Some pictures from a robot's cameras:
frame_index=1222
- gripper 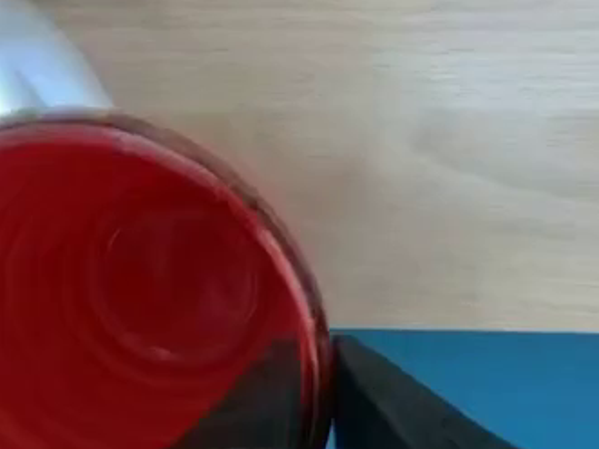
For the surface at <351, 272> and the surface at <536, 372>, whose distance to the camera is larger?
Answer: I think the surface at <536, 372>.
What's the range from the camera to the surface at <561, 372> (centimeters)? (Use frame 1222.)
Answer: It's roughly 24.3 centimetres from the lens.
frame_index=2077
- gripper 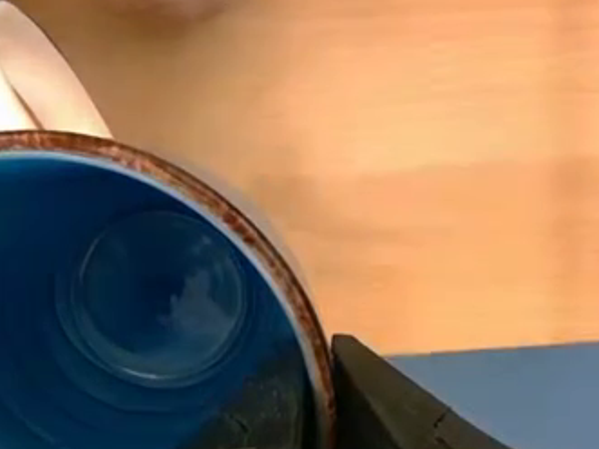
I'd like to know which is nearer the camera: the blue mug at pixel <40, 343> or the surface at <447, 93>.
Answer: Pretty sure it's the blue mug at pixel <40, 343>.
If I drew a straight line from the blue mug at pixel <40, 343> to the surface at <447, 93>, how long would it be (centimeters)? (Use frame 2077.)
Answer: About 16.4 centimetres apart.
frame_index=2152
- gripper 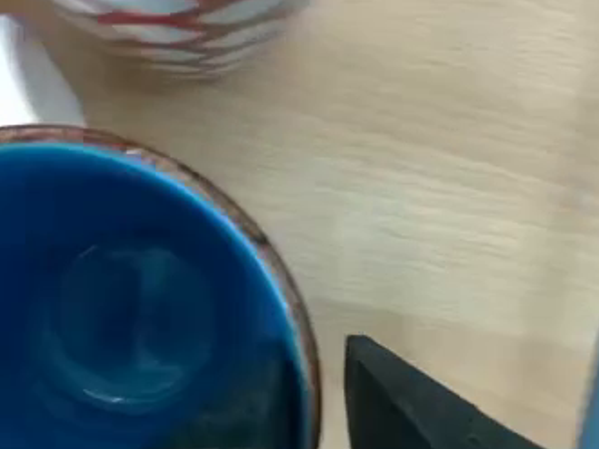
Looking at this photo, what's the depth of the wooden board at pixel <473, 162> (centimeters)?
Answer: It's 20.2 centimetres away.
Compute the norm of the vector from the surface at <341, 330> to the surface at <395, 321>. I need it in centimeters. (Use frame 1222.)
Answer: It's about 1.8 centimetres.
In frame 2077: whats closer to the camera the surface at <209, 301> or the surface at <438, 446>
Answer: That's the surface at <438, 446>.
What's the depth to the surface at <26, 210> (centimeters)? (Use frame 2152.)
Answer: Approximately 12.1 centimetres.
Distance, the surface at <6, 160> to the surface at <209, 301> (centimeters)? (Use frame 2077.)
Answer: Roughly 8.0 centimetres in a straight line.
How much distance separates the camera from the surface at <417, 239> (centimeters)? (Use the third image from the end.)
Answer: 19.3 centimetres.
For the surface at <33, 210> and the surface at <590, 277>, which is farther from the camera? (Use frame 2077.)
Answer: That would be the surface at <590, 277>.
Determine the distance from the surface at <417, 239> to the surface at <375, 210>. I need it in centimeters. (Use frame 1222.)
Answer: It's about 1.7 centimetres.
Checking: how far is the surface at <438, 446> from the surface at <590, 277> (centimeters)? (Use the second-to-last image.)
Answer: Roughly 19.3 centimetres in a straight line.
